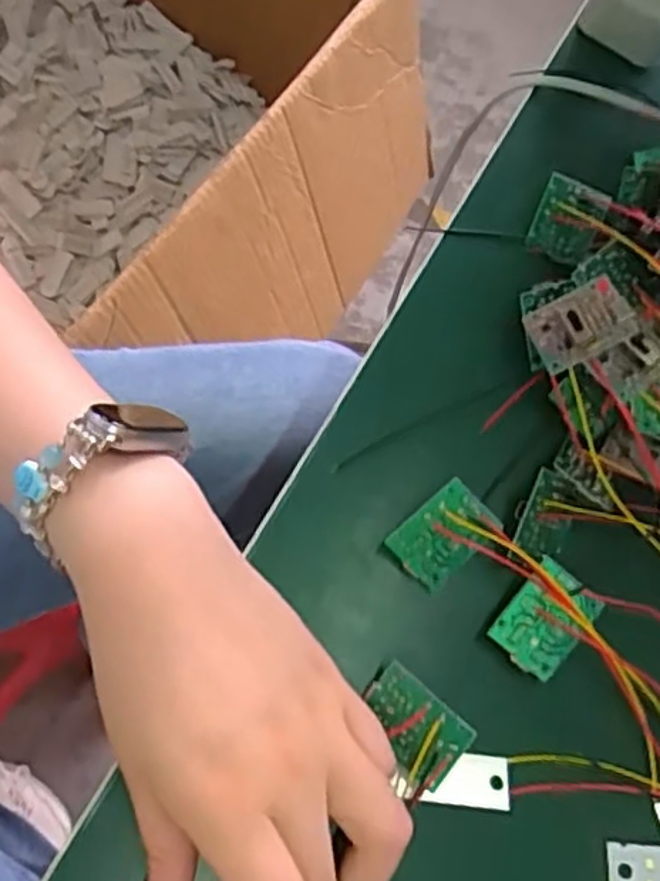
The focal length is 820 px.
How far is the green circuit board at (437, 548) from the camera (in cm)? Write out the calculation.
Edge pixels: (402, 570), (480, 499)
Physical span ≈ 3.8 cm
Span in pixels = √((480 - 402)² + (570 - 499)²) = 105 px
Depth = focal length · physical span / span in pixels = 820 · 3.8 / 105 = 29.7 cm
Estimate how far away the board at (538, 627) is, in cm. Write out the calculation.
Edge pixels: (576, 579), (512, 664)
Physical span ≈ 3.7 cm
Span in pixels = √((576 - 512)² + (664 - 579)²) = 106 px
Depth = focal length · physical span / span in pixels = 820 · 3.7 / 106 = 28.6 cm
